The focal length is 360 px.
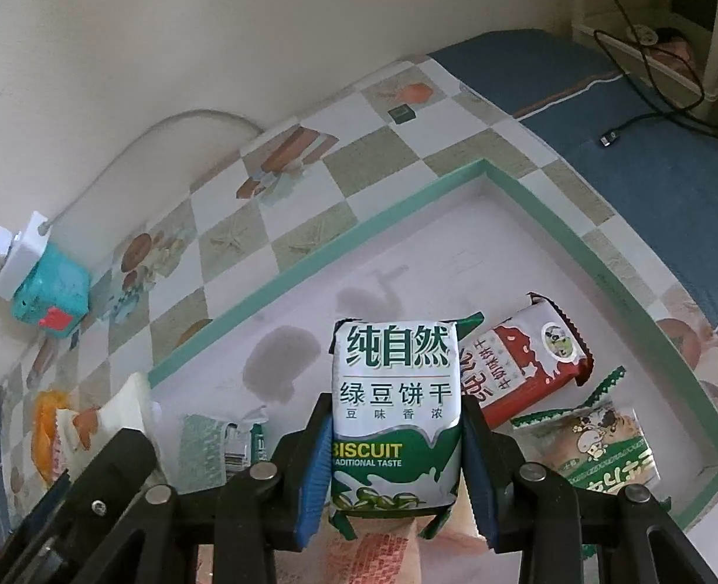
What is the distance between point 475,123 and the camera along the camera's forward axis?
267 millimetres

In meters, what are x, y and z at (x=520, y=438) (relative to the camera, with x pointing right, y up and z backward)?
(0.076, -0.070, -0.149)

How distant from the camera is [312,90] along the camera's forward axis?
347 mm

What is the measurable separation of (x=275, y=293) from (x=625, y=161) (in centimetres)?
27.2

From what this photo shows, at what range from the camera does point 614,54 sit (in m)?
0.271

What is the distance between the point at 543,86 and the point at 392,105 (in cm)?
14.8

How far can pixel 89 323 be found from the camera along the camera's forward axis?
0.324 metres

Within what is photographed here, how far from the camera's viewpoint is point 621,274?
17.3 centimetres

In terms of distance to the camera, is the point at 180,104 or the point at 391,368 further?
the point at 180,104

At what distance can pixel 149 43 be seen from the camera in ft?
0.761

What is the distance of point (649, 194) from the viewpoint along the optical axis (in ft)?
0.617

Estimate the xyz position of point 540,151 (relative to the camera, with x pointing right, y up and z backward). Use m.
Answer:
(0.134, 0.108, -0.232)

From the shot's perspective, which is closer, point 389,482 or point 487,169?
point 389,482

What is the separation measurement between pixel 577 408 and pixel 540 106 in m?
0.254

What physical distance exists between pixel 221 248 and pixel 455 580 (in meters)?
0.287

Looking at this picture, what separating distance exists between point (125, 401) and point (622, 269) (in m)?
0.262

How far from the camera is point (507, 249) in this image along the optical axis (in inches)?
7.91

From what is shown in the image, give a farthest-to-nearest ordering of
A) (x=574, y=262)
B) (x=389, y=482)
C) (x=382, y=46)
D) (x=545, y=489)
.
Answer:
1. (x=382, y=46)
2. (x=574, y=262)
3. (x=389, y=482)
4. (x=545, y=489)

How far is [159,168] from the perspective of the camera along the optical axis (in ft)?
1.093

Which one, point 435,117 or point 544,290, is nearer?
point 544,290

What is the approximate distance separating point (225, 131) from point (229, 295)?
7.73 inches

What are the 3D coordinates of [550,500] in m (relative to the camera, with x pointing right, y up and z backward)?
(0.041, -0.045, -0.060)

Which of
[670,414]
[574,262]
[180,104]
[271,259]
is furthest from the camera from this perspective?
[180,104]
